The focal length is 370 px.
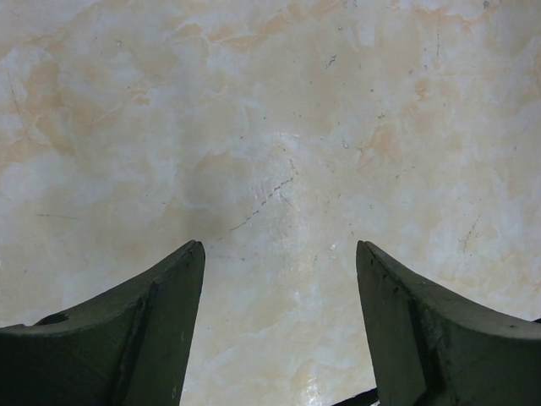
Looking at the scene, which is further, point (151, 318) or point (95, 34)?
point (95, 34)

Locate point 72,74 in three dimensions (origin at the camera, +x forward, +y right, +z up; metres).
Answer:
(0.179, -0.097, 0.063)

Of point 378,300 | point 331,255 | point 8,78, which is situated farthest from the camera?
point 331,255

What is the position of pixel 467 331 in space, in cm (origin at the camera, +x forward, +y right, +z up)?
(6.4, 3.6, -2.3)

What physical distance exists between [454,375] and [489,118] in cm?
26.6

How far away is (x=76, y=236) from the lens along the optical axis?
0.19m

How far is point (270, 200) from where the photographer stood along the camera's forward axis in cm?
22.1

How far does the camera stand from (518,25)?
27.4 centimetres

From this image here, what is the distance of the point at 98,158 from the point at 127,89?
3.8 cm

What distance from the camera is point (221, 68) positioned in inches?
7.99

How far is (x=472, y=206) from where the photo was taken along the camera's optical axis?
278mm

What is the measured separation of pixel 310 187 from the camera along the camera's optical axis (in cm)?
22.9

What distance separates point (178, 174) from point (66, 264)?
0.238 ft

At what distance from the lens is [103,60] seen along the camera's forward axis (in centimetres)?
18.3

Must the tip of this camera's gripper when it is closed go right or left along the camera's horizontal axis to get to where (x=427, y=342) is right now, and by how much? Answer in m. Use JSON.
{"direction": "right", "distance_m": 0.030}

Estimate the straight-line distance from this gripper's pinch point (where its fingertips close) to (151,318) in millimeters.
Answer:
67

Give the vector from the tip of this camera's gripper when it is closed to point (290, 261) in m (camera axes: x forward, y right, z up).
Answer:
(0.081, 0.009, -0.018)

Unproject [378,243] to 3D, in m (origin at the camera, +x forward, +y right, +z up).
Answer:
(0.251, 0.075, -0.028)

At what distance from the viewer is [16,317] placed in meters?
0.18

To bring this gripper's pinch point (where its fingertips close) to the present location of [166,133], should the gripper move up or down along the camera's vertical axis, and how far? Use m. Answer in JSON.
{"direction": "up", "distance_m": 0.057}

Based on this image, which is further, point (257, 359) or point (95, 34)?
point (257, 359)

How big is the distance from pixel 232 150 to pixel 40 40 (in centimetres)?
10.6

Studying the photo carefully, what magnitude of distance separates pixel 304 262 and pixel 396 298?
5.36 inches

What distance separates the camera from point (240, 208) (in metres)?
0.21

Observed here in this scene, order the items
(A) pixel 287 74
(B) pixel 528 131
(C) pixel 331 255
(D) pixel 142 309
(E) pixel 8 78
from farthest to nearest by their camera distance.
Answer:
1. (B) pixel 528 131
2. (C) pixel 331 255
3. (A) pixel 287 74
4. (E) pixel 8 78
5. (D) pixel 142 309

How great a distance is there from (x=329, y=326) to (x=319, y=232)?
0.07m

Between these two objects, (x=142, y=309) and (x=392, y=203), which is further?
(x=392, y=203)
